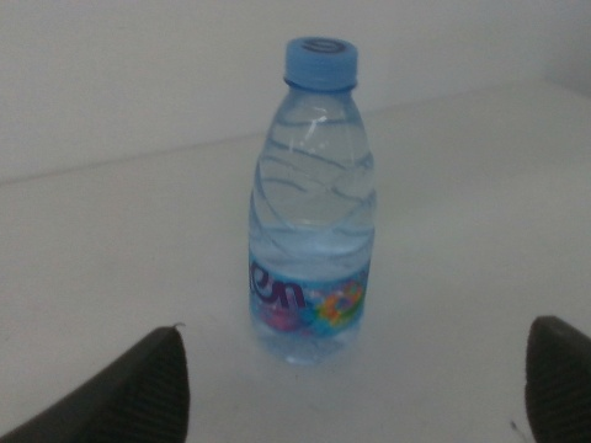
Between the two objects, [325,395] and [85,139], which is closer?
[325,395]

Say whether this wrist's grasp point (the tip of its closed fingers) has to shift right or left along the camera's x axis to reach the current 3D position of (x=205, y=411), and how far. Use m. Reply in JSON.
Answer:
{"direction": "left", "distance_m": 0.057}

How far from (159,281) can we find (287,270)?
0.429 ft

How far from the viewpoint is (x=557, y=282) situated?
38.4 cm

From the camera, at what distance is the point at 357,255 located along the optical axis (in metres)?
0.27

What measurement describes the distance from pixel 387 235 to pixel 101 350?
221 mm

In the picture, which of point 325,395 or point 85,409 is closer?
point 85,409

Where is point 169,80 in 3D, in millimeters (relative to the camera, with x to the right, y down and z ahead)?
(-108, -121, 489)

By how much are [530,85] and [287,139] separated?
2.018ft

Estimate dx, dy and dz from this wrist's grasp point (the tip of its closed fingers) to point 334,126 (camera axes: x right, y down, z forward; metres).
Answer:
(0.004, -0.073, 0.121)

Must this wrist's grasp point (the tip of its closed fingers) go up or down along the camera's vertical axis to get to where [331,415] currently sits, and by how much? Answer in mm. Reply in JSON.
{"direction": "down", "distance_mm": 67}

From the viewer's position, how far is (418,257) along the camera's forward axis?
1.337 feet

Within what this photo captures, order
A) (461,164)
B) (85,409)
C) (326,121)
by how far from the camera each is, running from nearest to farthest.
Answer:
(85,409) → (326,121) → (461,164)

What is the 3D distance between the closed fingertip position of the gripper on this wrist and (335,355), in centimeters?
20.3

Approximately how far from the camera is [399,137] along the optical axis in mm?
586

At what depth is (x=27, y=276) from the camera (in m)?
0.36

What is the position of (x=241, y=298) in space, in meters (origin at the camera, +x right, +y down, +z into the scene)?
(-0.034, 0.049, 0.356)

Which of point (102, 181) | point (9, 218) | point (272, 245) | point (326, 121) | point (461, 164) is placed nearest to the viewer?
point (326, 121)

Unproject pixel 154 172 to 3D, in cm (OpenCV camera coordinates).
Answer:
(-12.1, -4.2, 49.1)

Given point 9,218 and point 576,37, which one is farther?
point 576,37

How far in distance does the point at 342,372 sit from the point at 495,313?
0.12m

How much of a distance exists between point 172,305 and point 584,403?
284mm

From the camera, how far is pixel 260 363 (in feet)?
1.02

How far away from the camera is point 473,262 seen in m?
0.40

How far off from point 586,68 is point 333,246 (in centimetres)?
70.2

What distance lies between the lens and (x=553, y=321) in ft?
0.36

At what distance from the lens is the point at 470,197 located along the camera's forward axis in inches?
19.03
